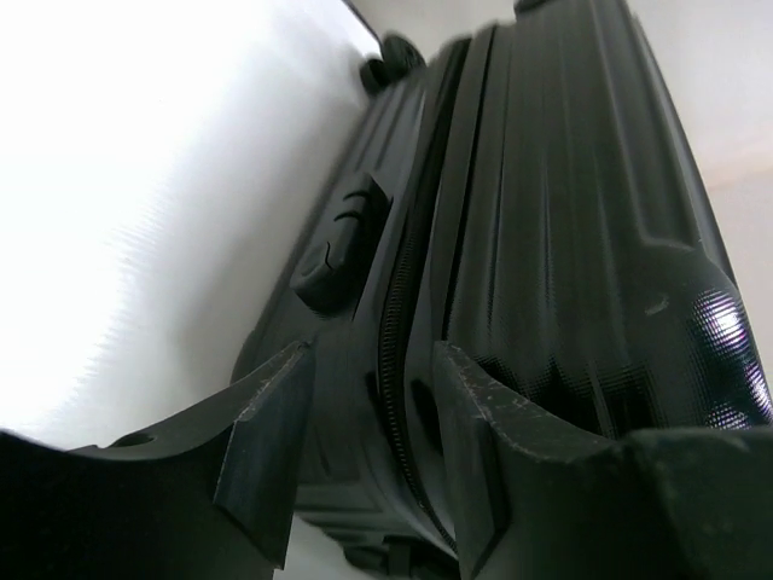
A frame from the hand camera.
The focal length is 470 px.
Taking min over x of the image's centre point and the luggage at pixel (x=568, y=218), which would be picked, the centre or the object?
the centre
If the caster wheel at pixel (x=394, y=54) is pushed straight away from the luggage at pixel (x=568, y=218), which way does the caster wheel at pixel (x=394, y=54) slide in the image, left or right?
left
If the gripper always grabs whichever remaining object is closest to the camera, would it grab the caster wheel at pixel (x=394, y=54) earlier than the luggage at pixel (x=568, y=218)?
no
